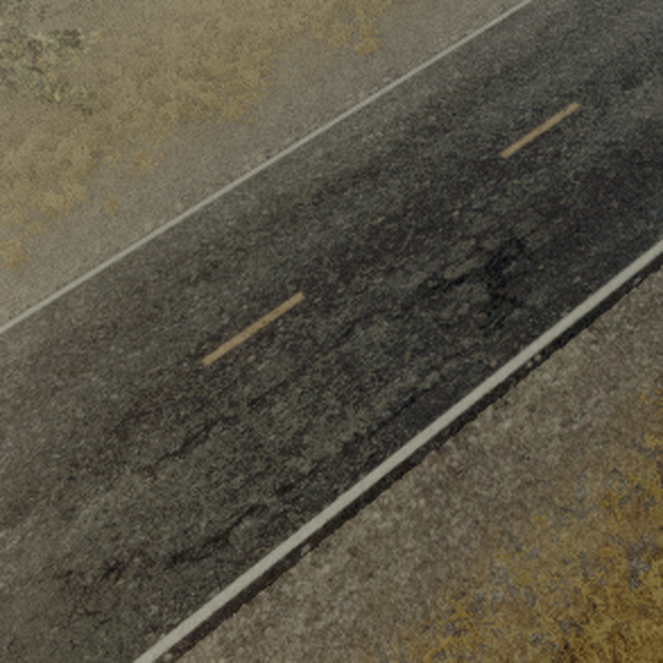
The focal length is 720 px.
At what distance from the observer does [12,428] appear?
1441cm

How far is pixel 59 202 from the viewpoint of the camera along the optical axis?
1740 cm

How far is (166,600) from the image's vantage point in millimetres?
12464

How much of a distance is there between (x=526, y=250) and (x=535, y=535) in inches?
199

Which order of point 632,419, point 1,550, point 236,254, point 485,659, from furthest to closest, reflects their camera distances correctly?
point 236,254 > point 1,550 > point 632,419 > point 485,659

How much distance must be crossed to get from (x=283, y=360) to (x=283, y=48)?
939 centimetres

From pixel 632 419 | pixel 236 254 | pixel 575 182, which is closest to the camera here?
pixel 632 419

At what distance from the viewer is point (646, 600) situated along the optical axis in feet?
36.1

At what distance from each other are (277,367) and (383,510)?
3139 mm

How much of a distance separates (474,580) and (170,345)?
22.4 ft

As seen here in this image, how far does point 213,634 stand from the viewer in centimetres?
1223

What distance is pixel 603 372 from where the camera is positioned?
12.7 metres

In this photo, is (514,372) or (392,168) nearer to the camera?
(514,372)

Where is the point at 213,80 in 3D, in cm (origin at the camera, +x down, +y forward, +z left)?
(-674, 1859, 315)

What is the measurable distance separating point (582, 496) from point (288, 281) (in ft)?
21.5

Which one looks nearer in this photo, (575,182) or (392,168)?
(575,182)

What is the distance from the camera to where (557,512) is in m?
11.9

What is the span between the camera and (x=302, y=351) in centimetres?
1382

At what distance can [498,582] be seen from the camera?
1166 cm

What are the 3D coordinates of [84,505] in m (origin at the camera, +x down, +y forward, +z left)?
(2.75, 13.39, 4.11)

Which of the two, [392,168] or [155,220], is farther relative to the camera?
[155,220]

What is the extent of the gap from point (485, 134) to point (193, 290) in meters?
7.07

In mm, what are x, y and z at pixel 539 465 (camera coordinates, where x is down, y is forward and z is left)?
(2040, 12252, -3402)
